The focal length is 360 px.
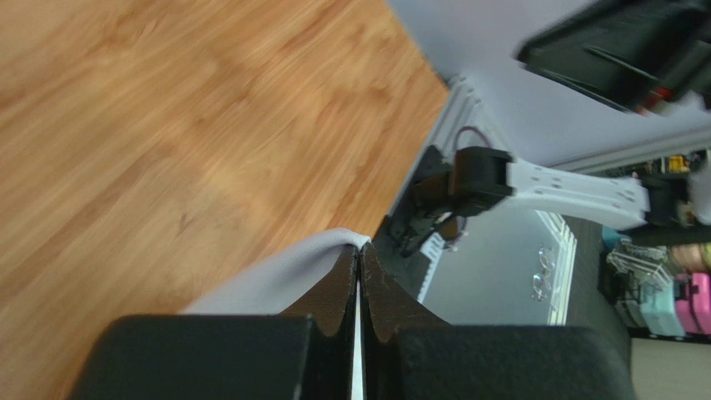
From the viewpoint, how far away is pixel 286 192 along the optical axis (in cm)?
43.4

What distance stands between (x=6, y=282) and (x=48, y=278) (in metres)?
0.023

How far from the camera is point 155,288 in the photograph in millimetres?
328

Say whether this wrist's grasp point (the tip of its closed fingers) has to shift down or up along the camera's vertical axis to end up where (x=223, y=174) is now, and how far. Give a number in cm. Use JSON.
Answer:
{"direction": "up", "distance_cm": 5.1}

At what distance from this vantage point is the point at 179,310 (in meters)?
0.338

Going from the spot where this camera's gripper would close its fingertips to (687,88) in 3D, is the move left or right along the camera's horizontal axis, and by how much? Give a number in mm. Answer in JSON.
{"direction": "right", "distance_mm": 199}

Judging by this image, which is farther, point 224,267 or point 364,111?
point 364,111

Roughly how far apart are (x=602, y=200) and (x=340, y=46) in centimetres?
42.0

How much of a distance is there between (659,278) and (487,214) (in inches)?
127.04

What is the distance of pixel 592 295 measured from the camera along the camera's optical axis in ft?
9.765

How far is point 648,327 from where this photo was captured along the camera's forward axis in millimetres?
3048

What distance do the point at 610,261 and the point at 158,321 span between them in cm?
398.2

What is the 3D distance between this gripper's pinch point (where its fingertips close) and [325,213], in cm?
32.0

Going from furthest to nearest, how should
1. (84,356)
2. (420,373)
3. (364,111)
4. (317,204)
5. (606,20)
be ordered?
(364,111), (317,204), (84,356), (606,20), (420,373)

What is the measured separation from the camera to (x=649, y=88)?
222mm

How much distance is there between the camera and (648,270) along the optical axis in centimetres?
300.8

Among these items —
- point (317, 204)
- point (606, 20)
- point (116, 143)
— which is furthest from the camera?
point (317, 204)

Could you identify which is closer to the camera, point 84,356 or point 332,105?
point 84,356

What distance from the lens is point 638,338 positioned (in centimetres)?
309.8

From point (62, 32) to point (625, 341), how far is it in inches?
165.34

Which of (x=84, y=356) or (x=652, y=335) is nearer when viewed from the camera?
(x=84, y=356)

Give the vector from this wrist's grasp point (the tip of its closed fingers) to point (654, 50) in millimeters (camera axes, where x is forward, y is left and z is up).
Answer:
(61, -174, 109)

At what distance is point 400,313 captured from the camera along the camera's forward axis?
3.08 inches

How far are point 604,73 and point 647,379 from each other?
3792mm

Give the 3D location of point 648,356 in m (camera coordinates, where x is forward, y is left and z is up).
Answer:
(2.984, -2.411, -1.282)

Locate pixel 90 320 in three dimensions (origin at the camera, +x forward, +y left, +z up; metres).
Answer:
(0.295, 0.223, -0.096)

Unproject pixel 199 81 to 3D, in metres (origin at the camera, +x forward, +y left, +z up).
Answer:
(0.386, 0.174, 0.131)
